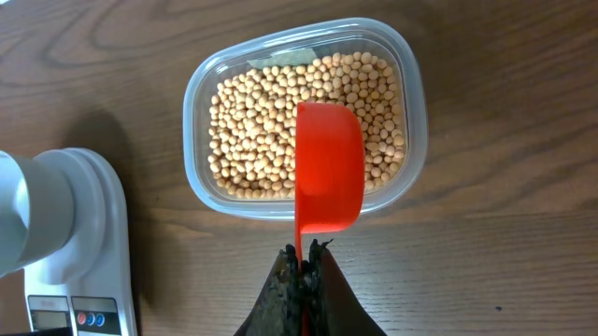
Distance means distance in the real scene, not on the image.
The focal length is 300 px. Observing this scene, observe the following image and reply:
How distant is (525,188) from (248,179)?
0.637 feet

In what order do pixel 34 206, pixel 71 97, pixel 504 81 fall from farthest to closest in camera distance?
pixel 71 97 → pixel 34 206 → pixel 504 81

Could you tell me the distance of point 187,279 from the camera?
29.9cm

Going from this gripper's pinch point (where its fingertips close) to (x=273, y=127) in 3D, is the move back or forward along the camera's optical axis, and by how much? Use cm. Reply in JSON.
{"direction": "forward", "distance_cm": 11.6}

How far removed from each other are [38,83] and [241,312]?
15.66 inches

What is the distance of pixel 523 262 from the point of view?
20.5 centimetres

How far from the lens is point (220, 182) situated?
21.8 centimetres

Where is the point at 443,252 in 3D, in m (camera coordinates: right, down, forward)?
(0.108, 0.063, 0.222)

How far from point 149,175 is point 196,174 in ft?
0.45

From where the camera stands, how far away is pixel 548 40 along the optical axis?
0.21 m

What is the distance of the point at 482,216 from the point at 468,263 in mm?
36

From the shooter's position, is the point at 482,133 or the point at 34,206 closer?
the point at 482,133

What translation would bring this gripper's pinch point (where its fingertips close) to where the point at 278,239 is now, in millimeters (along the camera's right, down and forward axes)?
(-15, 29, 172)

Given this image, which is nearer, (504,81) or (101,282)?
(504,81)

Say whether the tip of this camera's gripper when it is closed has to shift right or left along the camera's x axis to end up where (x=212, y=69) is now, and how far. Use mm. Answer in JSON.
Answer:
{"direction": "left", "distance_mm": 59}

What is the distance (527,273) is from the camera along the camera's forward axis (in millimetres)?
204

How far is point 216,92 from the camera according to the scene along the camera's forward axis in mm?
228

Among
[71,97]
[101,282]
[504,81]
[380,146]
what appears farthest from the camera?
[71,97]

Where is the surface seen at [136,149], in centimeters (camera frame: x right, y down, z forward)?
(-17.4, -1.8, 33.0)

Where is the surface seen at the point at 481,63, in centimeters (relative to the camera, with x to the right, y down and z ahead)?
(13.7, -7.6, 22.1)

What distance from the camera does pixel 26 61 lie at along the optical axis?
40.8 cm

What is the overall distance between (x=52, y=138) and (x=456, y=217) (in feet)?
1.51

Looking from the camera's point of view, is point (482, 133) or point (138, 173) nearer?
point (482, 133)

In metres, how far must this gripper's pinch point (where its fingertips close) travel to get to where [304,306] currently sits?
0.03

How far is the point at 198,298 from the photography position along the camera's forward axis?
0.962 feet

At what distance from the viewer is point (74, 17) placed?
37.9 cm

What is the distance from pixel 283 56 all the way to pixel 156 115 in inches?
7.20
